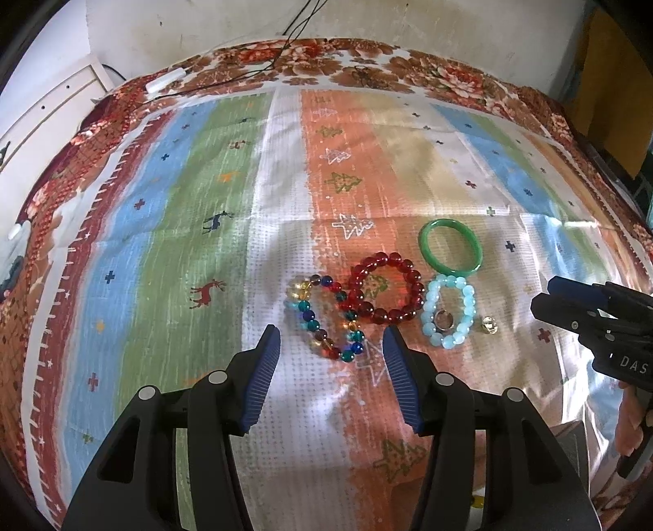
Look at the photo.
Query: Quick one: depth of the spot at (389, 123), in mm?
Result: 382 mm
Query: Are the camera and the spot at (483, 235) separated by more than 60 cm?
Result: no
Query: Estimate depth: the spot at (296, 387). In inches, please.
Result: 6.4 in
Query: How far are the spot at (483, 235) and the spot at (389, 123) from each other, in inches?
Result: 10.4 in
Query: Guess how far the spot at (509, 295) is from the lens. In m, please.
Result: 0.216 m
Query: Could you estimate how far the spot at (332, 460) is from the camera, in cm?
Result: 13.5 cm
